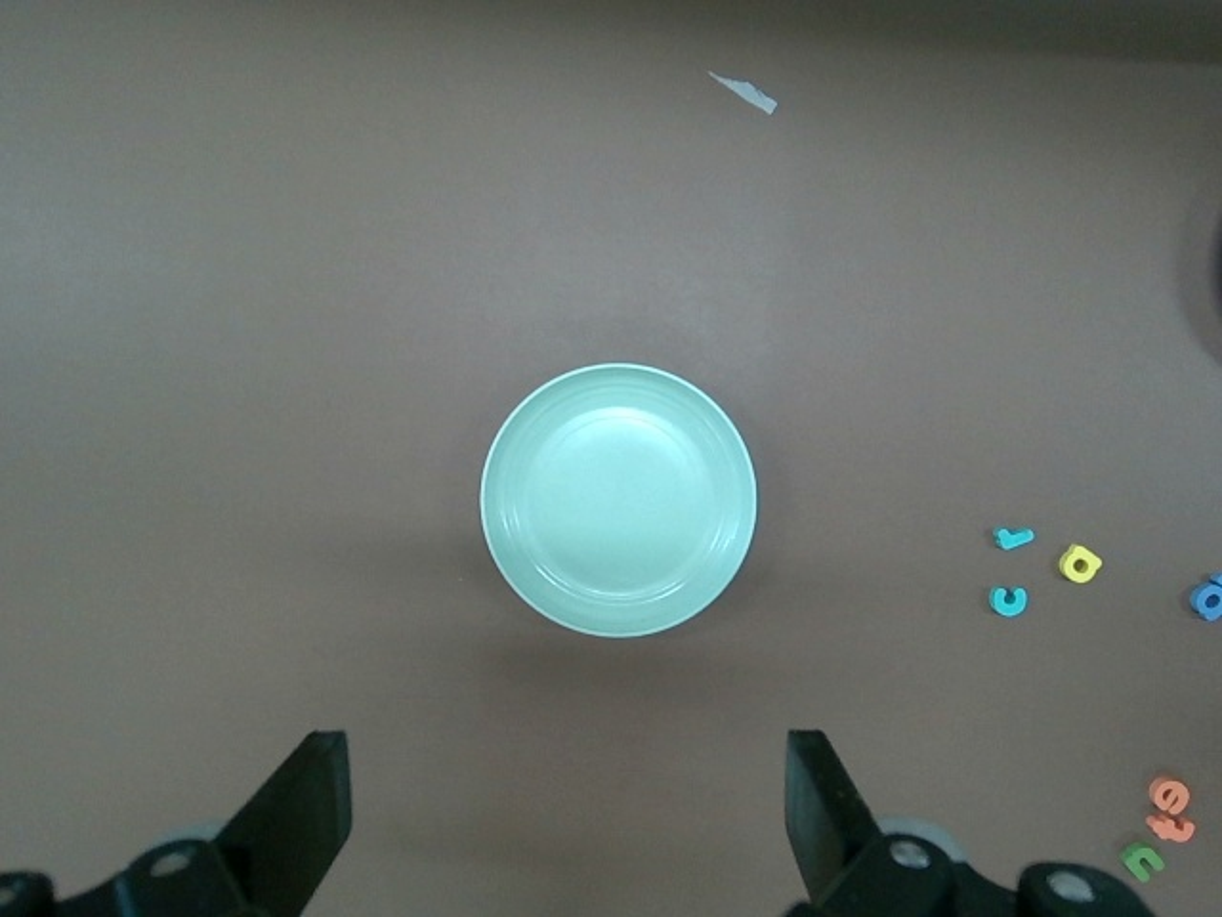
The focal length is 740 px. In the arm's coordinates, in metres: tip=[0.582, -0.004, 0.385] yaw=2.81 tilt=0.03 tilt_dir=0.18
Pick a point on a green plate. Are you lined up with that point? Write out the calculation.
Green plate: at (617, 491)
Where the gripper would land: (618, 496)
Offset right in the image ≈ 0.000 m
Offset up in the image ≈ 0.004 m
Image right, in the arm's axes = (cos(yaw), sin(yaw)) = (cos(2.81), sin(2.81)) = (-0.946, 0.326)
Image up, in the arm's axes = (-sin(yaw), cos(yaw)) = (-0.326, -0.946)
Move = offset right × image right + offset up × image up = 0.000 × (-0.946, 0.326) + 0.004 × (-0.326, -0.946) = (-0.001, -0.004) m
New position = tip + move = (0.582, -0.004) + (-0.001, -0.004) = (0.581, -0.008) m
Length of the move = √((-0.001)² + (-0.004)²) = 0.004 m
Lined up (within 0.02 m)? 0.004 < 0.02, so yes
